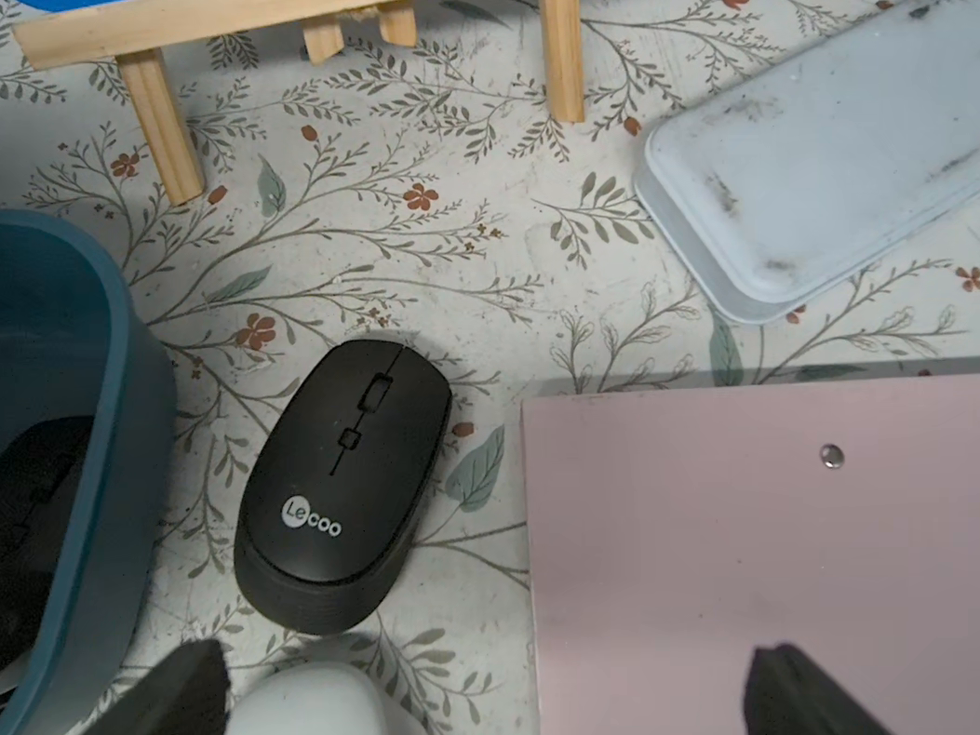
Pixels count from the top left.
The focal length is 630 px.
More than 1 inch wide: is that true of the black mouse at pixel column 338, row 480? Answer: Yes
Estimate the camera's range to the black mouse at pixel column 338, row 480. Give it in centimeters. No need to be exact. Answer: It's about 21 centimeters away.
